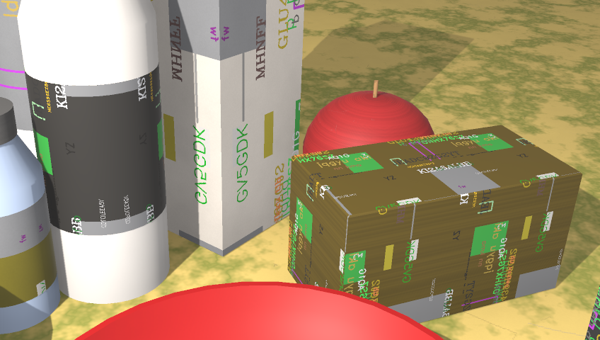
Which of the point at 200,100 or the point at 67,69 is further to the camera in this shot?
the point at 200,100

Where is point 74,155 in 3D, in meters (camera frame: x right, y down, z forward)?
(-0.101, -0.007, 0.316)

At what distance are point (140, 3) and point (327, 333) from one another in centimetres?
16.4

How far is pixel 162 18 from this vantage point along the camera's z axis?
14.04 inches

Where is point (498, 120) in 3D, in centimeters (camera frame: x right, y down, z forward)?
(16.7, -4.2, 59.3)

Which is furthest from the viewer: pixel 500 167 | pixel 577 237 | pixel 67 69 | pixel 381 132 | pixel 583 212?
pixel 583 212

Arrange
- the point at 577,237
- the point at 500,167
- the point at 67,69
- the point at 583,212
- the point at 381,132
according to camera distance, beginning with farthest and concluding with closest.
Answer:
the point at 583,212, the point at 577,237, the point at 381,132, the point at 500,167, the point at 67,69

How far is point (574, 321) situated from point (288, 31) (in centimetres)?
21.0

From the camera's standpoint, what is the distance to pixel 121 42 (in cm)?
30.0

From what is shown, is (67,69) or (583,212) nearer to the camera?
(67,69)

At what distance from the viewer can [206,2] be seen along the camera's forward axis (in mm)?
335

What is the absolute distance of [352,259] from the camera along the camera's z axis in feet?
1.023

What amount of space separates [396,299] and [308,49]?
461mm

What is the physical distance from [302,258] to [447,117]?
0.278m

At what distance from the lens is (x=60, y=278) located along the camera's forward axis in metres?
0.356

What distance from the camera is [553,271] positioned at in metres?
0.371

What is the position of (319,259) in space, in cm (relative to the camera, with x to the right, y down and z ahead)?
(0.9, 4.3, 33.8)

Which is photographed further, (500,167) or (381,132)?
(381,132)

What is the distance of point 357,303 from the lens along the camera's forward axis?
302 millimetres

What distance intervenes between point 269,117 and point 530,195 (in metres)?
0.143

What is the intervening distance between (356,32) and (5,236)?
58.1cm

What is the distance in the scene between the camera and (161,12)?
35.6 centimetres

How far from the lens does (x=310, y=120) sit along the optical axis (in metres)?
0.576
